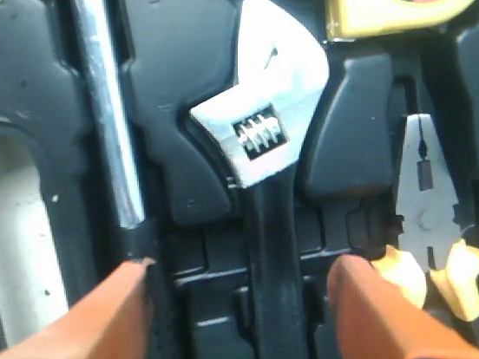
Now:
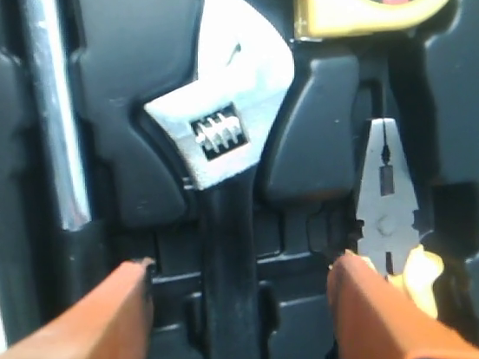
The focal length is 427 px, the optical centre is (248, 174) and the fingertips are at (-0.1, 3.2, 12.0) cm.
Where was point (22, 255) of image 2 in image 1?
[85, 252]
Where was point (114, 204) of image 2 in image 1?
[166, 203]
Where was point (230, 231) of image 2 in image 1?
[273, 228]
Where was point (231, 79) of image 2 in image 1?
[269, 81]
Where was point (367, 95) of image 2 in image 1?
[401, 92]
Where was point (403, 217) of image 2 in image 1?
[443, 211]
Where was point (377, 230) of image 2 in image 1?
[418, 225]
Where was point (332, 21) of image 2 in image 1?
[364, 21]
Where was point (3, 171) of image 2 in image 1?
[66, 174]
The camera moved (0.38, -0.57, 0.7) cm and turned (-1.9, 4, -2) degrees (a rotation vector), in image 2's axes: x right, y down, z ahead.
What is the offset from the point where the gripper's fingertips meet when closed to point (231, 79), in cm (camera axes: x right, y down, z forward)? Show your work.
In image 1: (269, 81)
Lens distortion: small
With the camera's turn undone = (269, 81) rotated by (1.9, -4, 2) degrees = (243, 66)
Parallax in y = 66 - 79 = -13 px
Pixels from centre = 66 - 174 = -108 px
Depth = (focal length * move down - pixels from centre * move ahead) / parallax = (427 * (-0.57) - (-108) * 0.7) / (-13) = (-243.39 - (-75.6)) / (-13) = -167.79 / (-13) = 12.9 cm
Right of the camera = (x - centre x) * depth / focal length = (231 - 248) * 12.9 / 427 = -0.5 cm
Down from the camera = (y - centre y) * depth / focal length = (79 - 174) * 12.9 / 427 = -2.9 cm
From the fingertips = (right, down, depth) - fingertips = (-0.5, -2.9, 12.9) - (-0.1, 3.2, 12.0) = (-0.4, -6.1, 0.9) cm
Would closing now pinch that exact spot? no
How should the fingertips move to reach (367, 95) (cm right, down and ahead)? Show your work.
In image 1: (401, 92)
Lens distortion: small, but there's too little parallax to triangulate reliably
Estimated depth ~ 16.7 cm
Right of the camera = (x - centre x) * depth / focal length = (367 - 248) * 16.7 / 427 = 4.7 cm
Down from the camera = (y - centre y) * depth / focal length = (95 - 174) * 16.7 / 427 = -3.1 cm
From the fingertips = (right, down, depth) - fingertips = (4.7, -3.1, 16.7) - (-0.1, 3.2, 12.0) = (4.8, -6.3, 4.7) cm
Would closing now pinch that exact spot? no
